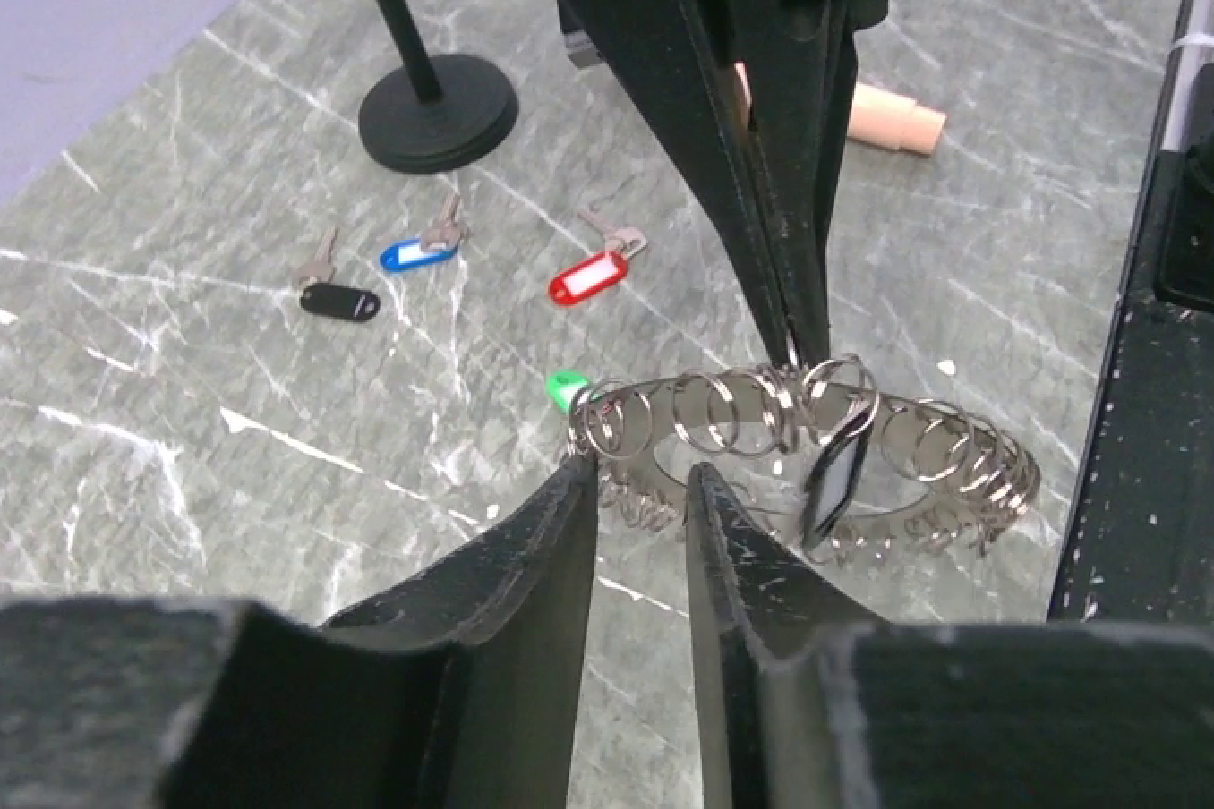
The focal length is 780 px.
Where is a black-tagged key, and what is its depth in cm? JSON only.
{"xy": [330, 299], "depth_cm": 45.9}
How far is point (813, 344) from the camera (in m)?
0.174
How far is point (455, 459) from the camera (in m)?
0.402
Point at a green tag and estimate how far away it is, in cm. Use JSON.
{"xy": [566, 380], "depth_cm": 41.4}
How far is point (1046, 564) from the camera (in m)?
0.348
